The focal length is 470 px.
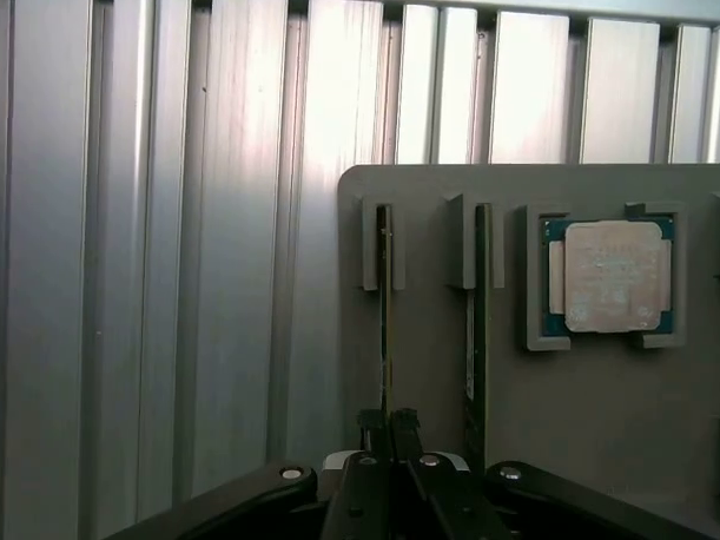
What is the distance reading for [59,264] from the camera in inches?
7.57

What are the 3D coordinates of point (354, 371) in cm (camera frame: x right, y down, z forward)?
(-0.2, 4.2, 19.3)

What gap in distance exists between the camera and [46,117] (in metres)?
0.191

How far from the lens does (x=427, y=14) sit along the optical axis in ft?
0.644

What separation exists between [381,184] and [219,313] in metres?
0.086

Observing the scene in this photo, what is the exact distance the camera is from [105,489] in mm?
196

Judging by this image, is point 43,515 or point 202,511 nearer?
point 202,511

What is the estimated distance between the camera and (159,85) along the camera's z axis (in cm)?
19.3

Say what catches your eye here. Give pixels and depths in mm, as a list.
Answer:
- grey holder [431,376]: 191 mm
- ram [384,292]: 171 mm
- square silver processor [608,275]: 179 mm

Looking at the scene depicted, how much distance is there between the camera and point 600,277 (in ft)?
0.588

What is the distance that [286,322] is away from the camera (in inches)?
7.75

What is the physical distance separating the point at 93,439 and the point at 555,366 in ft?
0.650

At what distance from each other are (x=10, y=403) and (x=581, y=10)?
29.5cm

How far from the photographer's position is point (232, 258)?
0.195 meters

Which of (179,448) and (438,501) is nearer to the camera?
(438,501)

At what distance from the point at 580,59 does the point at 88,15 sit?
0.208 m

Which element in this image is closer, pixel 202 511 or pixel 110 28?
pixel 202 511

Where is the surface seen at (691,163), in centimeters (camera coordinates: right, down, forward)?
(14.2, -4.6, 19.7)
